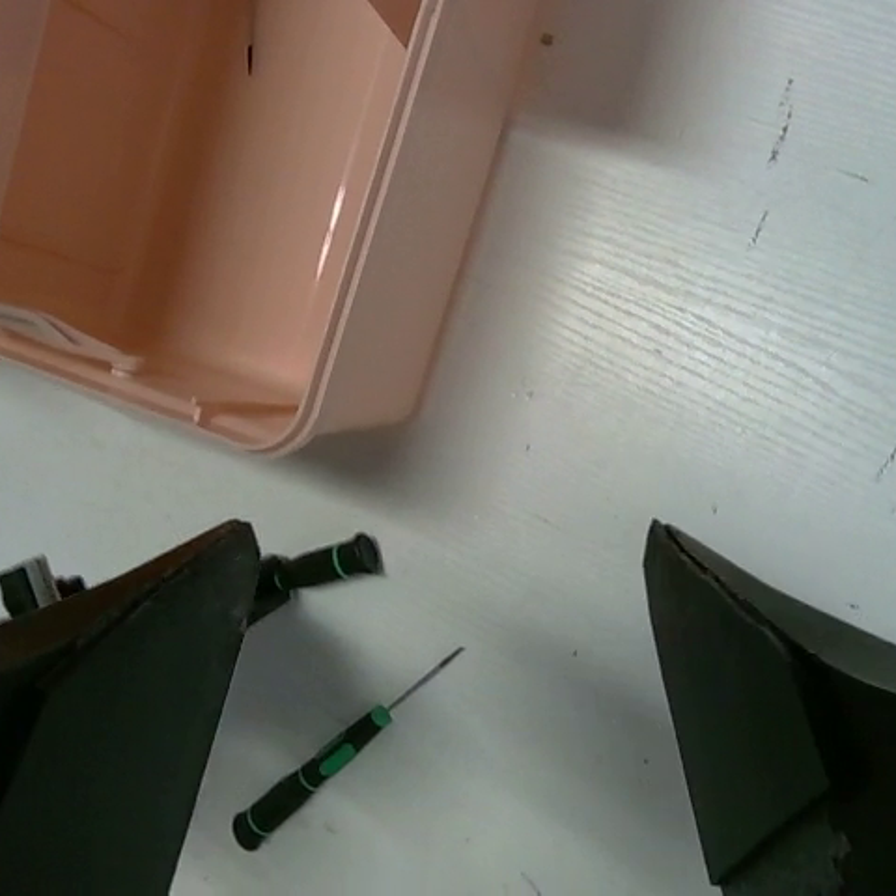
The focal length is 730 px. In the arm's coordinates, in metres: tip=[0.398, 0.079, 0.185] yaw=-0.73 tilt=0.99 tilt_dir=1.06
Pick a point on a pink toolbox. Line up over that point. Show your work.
Pink toolbox: at (195, 210)
Spot straight below the gripper: (595, 525)
Gap right in the image ~ -0.205 m
Gap up in the image ~ 0.160 m
Image right, in the arm's axes = (cos(yaw), sin(yaw)) = (cos(-0.73), sin(-0.73)) = (0.745, -0.667)
Image up, in the arm's axes = (-sin(yaw), cos(yaw)) = (0.667, 0.745)
Move = gap right * image right + gap up * image up = -0.205 * (0.745, -0.667) + 0.160 * (0.667, 0.745) = (-0.046, 0.256) m
Target = tip + move = (0.398, 0.079) + (-0.046, 0.256) = (0.352, 0.335) m
Distance to move = sqrt((-0.046)**2 + 0.256**2) = 0.260 m
Lined up before moving (within 0.02 m)? 0.260 >= 0.02, so no
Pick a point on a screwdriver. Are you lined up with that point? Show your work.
Screwdriver: at (252, 826)
Spot straight below the gripper: (595, 525)
Gap right in the image ~ -0.165 m
Gap up in the image ~ -0.146 m
Image right, in the arm's axes = (cos(yaw), sin(yaw)) = (cos(-0.73), sin(-0.73)) = (0.745, -0.667)
Image up, in the arm's axes = (-sin(yaw), cos(yaw)) = (0.667, 0.745)
Move = gap right * image right + gap up * image up = -0.165 * (0.745, -0.667) + (-0.146) * (0.667, 0.745) = (-0.220, 0.001) m
Target = tip + move = (0.398, 0.079) + (-0.220, 0.001) = (0.178, 0.080) m
Distance to move = sqrt((-0.220)**2 + 0.001**2) = 0.220 m
Lined up (within 0.02 m)? 0.220 >= 0.02, so no
